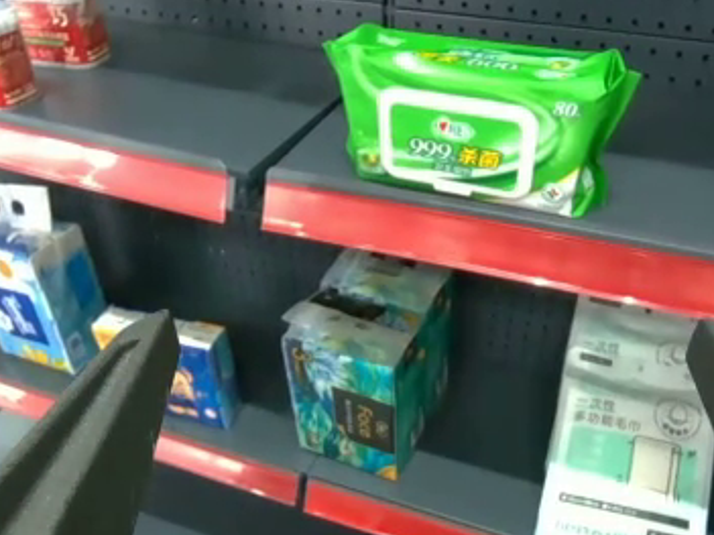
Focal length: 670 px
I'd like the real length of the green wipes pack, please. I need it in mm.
Roughly 189 millimeters
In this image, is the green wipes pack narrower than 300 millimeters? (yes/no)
Yes
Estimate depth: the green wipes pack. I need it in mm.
Roughly 452 millimeters
